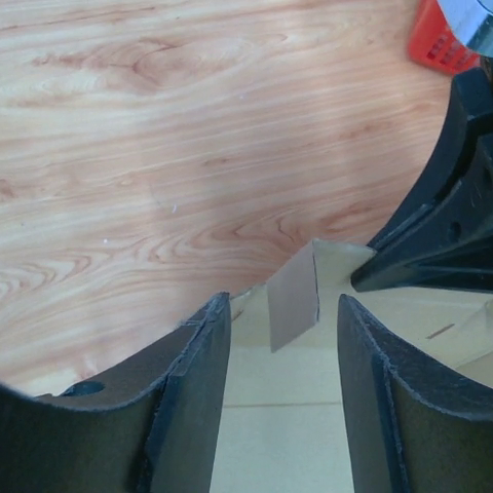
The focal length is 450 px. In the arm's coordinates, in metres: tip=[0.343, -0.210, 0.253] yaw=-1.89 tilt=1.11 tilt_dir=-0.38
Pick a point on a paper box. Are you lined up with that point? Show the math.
Paper box: at (486, 333)
Where the gripper would land, going straight down: (248, 331)
Gap right in the picture ≈ 0.166 m
Gap up in the picture ≈ -0.002 m
Picture right, in the arm's axes = (cos(yaw), sin(yaw)) = (cos(-1.89), sin(-1.89)) = (-0.314, -0.949)
Picture up, in the arm's axes = (-sin(yaw), cos(yaw)) = (0.949, -0.314)
Move = gap right · picture right + gap up · picture up = 0.166 · (-0.314, -0.949) + (-0.002) · (0.949, -0.314) = (-0.054, -0.157) m
Target = tip + move = (0.343, -0.210) + (-0.054, -0.157) = (0.289, -0.367) m
Distance to move = √((-0.054)² + (-0.157)²) = 0.166 m
Lined up (within 0.02 m)? 0.166 ≥ 0.02, so no
